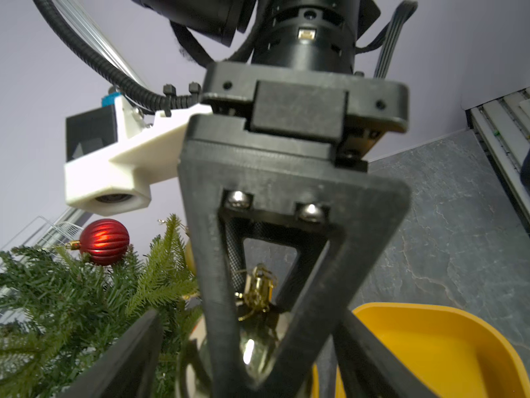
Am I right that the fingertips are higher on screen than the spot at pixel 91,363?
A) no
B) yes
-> B
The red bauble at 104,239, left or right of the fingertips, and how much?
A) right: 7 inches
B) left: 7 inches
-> B
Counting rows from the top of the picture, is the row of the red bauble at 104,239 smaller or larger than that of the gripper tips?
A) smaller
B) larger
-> A
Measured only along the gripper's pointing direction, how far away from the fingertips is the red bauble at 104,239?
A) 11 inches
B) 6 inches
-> B
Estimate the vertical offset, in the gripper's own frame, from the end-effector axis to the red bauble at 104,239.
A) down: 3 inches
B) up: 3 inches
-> A
